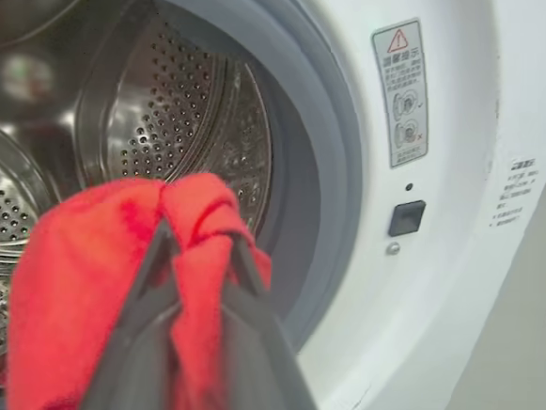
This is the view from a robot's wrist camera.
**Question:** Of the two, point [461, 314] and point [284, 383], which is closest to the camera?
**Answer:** Point [284, 383].

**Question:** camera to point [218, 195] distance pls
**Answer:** 102 millimeters.

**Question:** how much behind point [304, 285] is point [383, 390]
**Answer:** 70 millimeters.

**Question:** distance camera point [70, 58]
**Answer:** 518 millimeters.

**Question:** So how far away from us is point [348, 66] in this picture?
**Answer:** 229 millimeters.

